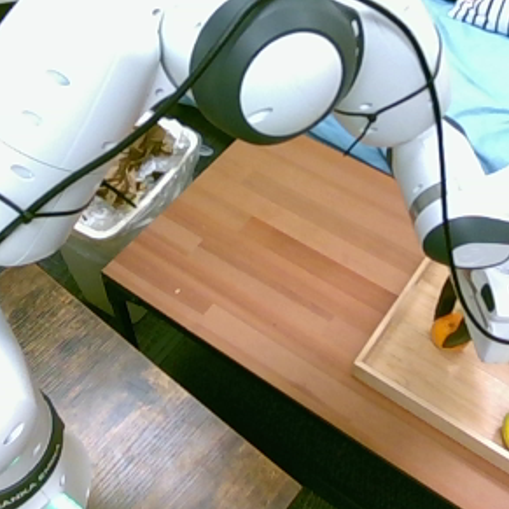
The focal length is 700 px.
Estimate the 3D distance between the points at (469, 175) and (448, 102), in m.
0.232
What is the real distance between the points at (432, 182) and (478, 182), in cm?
4.8
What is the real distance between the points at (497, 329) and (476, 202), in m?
0.184
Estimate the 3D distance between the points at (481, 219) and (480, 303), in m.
0.195
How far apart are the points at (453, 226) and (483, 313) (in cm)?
19.6
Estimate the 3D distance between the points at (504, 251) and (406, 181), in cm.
13.1
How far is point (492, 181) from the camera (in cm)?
75.6
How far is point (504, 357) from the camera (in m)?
0.860
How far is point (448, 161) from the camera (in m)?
0.783
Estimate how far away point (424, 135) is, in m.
0.571
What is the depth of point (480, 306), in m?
0.883
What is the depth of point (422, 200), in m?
0.779
